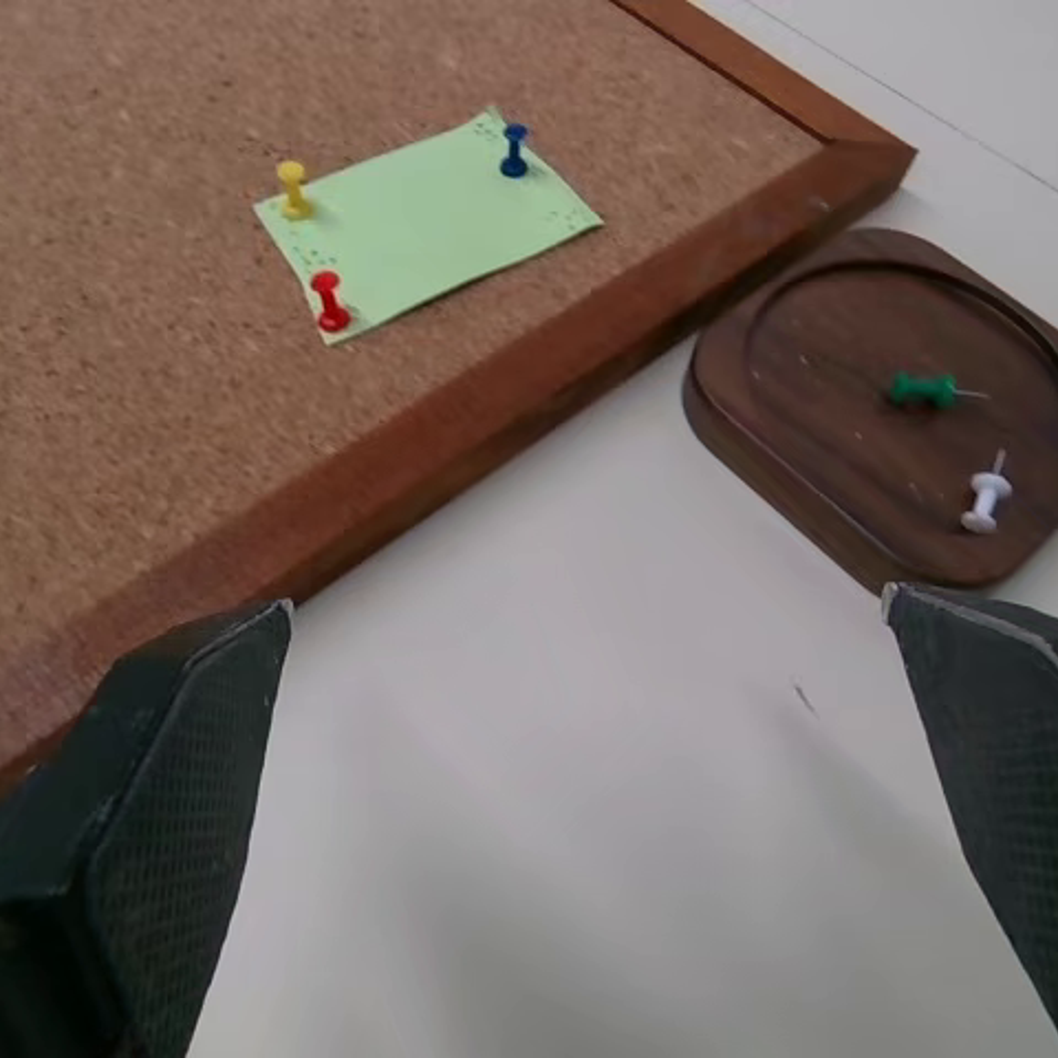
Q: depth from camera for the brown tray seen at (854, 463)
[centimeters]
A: roughly 19.7 cm
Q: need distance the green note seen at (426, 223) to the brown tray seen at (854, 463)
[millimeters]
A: roughly 121 mm
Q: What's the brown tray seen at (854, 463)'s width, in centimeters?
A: roughly 8.9 cm
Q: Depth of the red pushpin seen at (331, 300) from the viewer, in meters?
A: roughly 0.199 m
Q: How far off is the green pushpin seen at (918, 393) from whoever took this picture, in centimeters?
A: roughly 20.4 cm
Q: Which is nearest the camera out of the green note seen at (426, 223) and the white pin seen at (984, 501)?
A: the white pin
